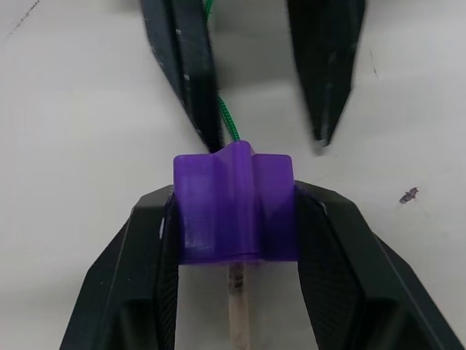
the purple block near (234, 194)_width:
29 millimeters.
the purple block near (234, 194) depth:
83 millimeters.
